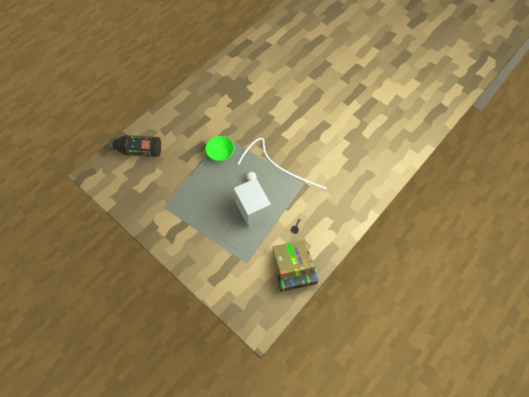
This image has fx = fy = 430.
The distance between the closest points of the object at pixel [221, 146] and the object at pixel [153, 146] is 5 inches.
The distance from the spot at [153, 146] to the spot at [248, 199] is 13 inches.
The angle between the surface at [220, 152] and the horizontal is 1°.
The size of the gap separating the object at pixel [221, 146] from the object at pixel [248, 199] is 5 inches.
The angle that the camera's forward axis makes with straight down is 25°.
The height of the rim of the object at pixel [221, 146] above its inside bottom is 1 inch.
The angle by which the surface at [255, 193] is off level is 0°.
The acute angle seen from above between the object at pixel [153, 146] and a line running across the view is 4°.
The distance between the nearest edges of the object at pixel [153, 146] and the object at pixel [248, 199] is 11 inches.
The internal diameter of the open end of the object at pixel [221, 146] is 3 inches.
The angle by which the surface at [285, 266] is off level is 27°.
